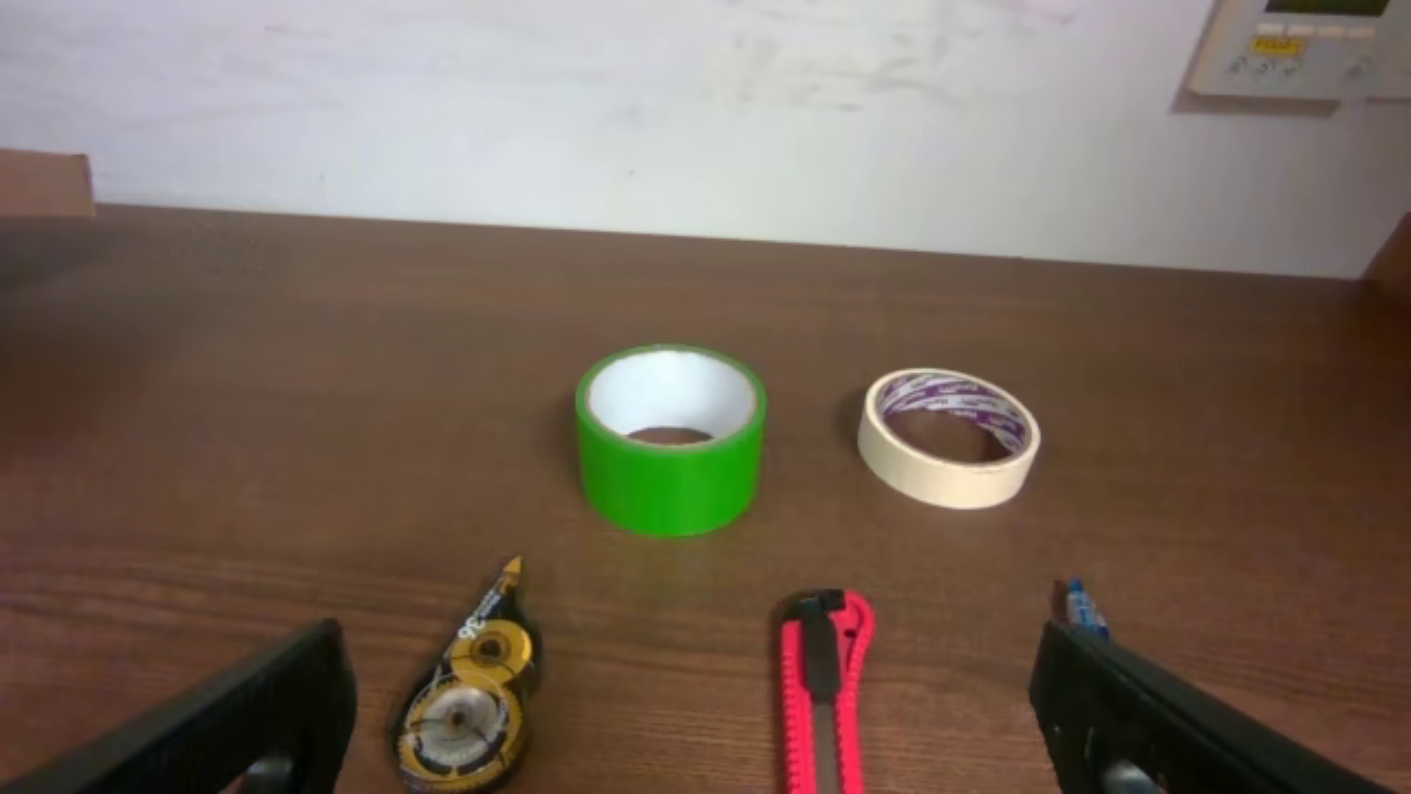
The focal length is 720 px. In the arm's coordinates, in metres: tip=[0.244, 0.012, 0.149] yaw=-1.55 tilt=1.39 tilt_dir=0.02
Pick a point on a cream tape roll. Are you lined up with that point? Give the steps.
Cream tape roll: at (953, 484)
Where the gripper would land if lowered straight down: below the image
Gap right in the image ≈ 0.128 m
Gap up in the image ≈ 0.203 m
Image right, in the arm's axes = (cos(yaw), sin(yaw)) = (cos(-1.55), sin(-1.55)) = (0.021, -1.000)
Image up, in the arm's axes = (-sin(yaw), cos(yaw)) = (1.000, 0.021)
Move = gap right × image right + gap up × image up = 0.128 × (0.021, -1.000) + 0.203 × (1.000, 0.021) = (0.206, -0.124) m
Target = tip + move = (0.244, 0.012) + (0.206, -0.124) = (0.450, -0.112) m
Length of the move = √(0.206² + (-0.124)²) = 0.240 m
Lined up (within 0.02 m)? 0.240 ≥ 0.02, so no
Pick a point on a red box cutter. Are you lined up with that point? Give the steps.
Red box cutter: at (825, 631)
Where the gripper would land if lowered straight down: below the image
Gap right in the image ≈ 0.054 m
Gap up in the image ≈ 0.119 m
Image right, in the arm's axes = (cos(yaw), sin(yaw)) = (cos(-1.55), sin(-1.55)) = (0.021, -1.000)
Image up, in the arm's axes = (-sin(yaw), cos(yaw)) = (1.000, 0.021)
Move = gap right × image right + gap up × image up = 0.054 × (0.021, -1.000) + 0.119 × (1.000, 0.021) = (0.120, -0.052) m
Target = tip + move = (0.244, 0.012) + (0.120, -0.052) = (0.364, -0.040) m
Length of the move = √(0.120² + (-0.052)²) = 0.131 m
Lined up (within 0.02 m)? 0.131 ≥ 0.02, so no
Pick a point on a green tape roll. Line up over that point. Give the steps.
Green tape roll: at (669, 488)
Where the gripper would land if lowered straight down: below the image
Gap right in the image ≈ -0.009 m
Gap up in the image ≈ 0.176 m
Image right, in the arm's axes = (cos(yaw), sin(yaw)) = (cos(-1.55), sin(-1.55)) = (0.021, -1.000)
Image up, in the arm's axes = (-sin(yaw), cos(yaw)) = (1.000, 0.021)
Move = gap right × image right + gap up × image up = -0.009 × (0.021, -1.000) + 0.176 × (1.000, 0.021) = (0.176, 0.013) m
Target = tip + move = (0.244, 0.012) + (0.176, 0.013) = (0.420, 0.025) m
Length of the move = √(0.176² + 0.013²) = 0.176 m
Lined up to begin with (within 0.02 m)? 0.176 ≥ 0.02, so no
